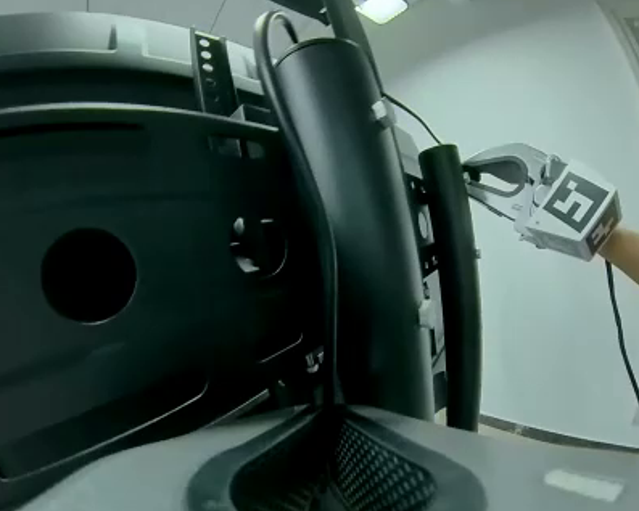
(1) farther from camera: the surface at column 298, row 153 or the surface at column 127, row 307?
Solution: surface at column 298, row 153
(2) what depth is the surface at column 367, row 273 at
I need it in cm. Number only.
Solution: 10.8
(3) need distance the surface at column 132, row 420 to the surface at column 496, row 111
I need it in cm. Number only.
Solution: 158.7
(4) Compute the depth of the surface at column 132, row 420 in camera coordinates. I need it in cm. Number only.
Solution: 5.6
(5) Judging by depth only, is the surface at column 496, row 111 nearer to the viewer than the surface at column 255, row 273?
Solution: No
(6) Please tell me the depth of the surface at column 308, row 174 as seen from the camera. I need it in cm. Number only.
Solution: 11.5
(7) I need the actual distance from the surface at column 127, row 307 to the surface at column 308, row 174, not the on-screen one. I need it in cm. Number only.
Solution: 9.2
